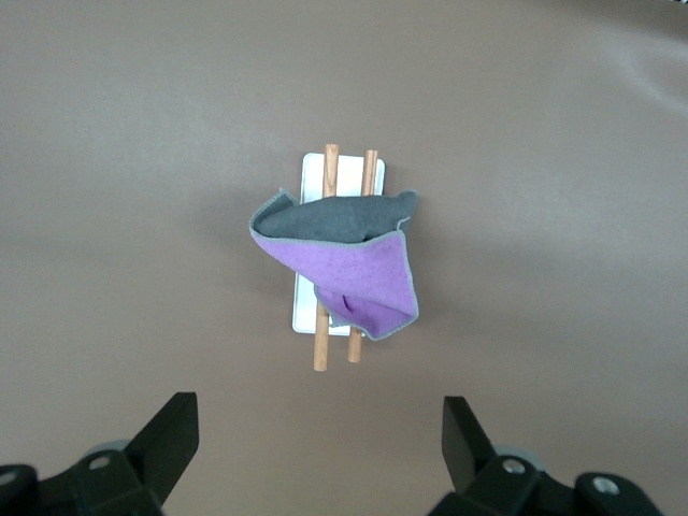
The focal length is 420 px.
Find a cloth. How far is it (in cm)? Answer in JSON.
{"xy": [345, 242], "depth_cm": 40.6}
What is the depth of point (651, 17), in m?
0.54
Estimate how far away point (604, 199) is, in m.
0.57
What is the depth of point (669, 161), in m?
0.57
